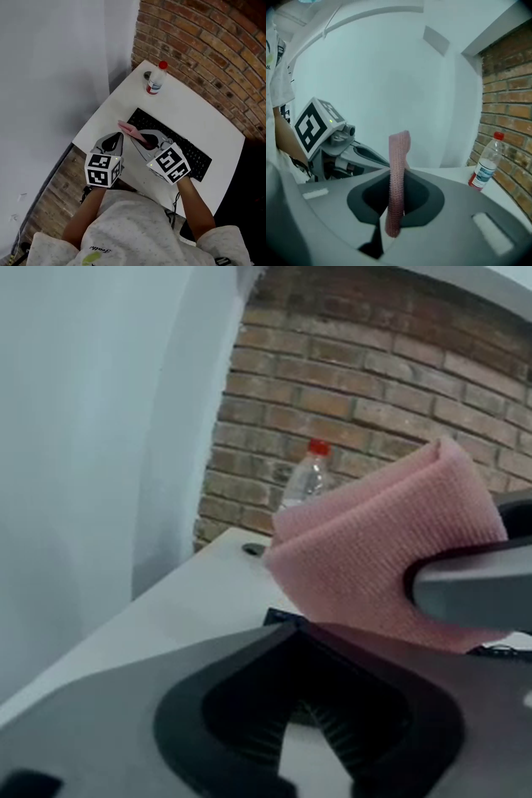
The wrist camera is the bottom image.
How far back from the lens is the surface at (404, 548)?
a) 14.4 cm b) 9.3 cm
b)
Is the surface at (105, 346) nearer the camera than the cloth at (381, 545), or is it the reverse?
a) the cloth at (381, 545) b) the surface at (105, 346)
a)
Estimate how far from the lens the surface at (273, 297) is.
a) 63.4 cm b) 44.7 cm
b)
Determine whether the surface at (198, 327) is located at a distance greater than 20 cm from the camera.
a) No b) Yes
b)
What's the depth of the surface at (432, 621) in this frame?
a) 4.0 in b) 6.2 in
a)
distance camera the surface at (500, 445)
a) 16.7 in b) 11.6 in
a)
